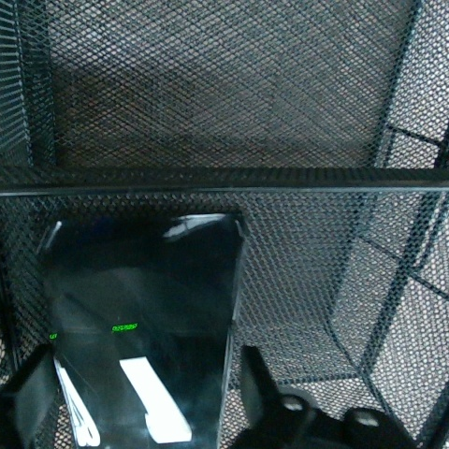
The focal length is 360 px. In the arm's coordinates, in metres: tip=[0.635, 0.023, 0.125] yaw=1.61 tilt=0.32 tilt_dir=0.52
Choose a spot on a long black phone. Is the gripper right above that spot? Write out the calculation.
Long black phone: at (138, 326)
Spot straight below the gripper: (150, 357)
Gap right in the image ~ -0.004 m
Gap up in the image ~ 0.019 m
Image right, in the arm's axes = (cos(yaw), sin(yaw)) = (cos(1.61), sin(1.61)) = (-0.039, 0.999)
Image up, in the arm's axes = (-sin(yaw), cos(yaw)) = (-0.999, -0.039)
Move = gap right * image right + gap up * image up = -0.004 * (-0.039, 0.999) + 0.019 * (-0.999, -0.039) = (-0.019, -0.005) m
New position = tip + move = (0.635, 0.023) + (-0.019, -0.005) = (0.616, 0.018) m
Distance to move = sqrt((-0.019)**2 + (-0.005)**2) = 0.01965 m
Lined up (within 0.02 m)? 0.01965 < 0.02, so yes
